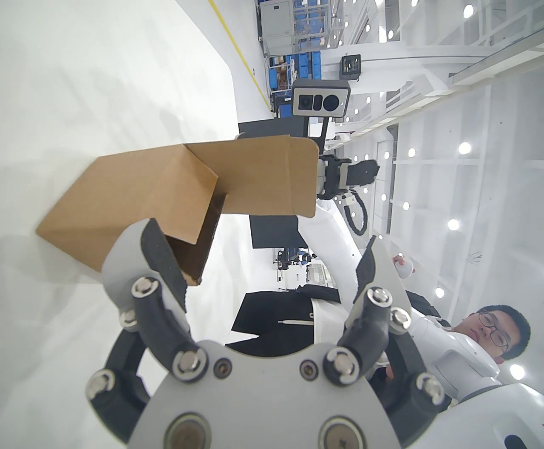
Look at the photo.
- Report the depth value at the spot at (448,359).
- 42.2 centimeters.
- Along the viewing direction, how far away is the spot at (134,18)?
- 20.1 centimeters.
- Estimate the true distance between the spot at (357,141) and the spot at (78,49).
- 811.2 centimeters.
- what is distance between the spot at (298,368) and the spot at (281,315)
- 82.3 centimeters.
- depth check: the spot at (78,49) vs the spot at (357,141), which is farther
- The spot at (357,141).
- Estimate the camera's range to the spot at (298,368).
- 5.7 centimeters.
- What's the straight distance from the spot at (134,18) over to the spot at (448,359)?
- 80.1 centimeters.
